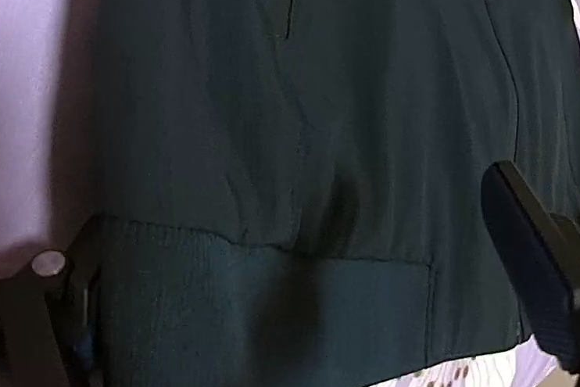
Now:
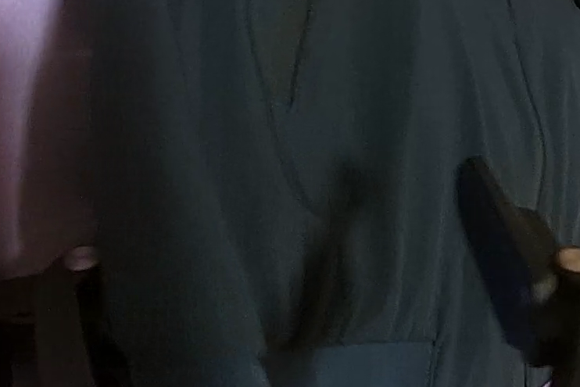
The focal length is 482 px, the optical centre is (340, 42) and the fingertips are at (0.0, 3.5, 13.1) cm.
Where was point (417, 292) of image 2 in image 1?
[410, 211]
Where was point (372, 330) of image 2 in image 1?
[371, 247]
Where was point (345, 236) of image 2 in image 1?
[340, 158]
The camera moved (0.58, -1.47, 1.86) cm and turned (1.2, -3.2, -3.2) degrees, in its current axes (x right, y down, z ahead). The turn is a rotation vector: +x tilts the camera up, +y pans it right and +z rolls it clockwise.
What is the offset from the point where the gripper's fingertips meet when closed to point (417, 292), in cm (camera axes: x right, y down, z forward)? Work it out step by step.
Same point in image 1: (410, 211)
Lens distortion: too large to triangulate
Depth: about 14.4 cm
Right of the camera: about 2.6 cm
Down from the camera: about 8.4 cm
Offset = (right, down, depth) - fingertips = (2.6, 8.4, 14.4) - (0.0, 3.5, 13.1) = (2.6, 4.9, 1.3) cm
Would closing now pinch that exact spot? no
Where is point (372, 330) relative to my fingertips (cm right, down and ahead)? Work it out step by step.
Same point in image 1: (371, 247)
Lens distortion: too large to triangulate
Depth: about 12.8 cm
Right of the camera: about 1.0 cm
Down from the camera: about 8.8 cm
Offset = (right, down, depth) - fingertips = (1.0, 8.8, 12.8) - (0.0, 3.5, 13.1) = (1.0, 5.3, -0.3) cm
Would closing now pinch that exact spot? no
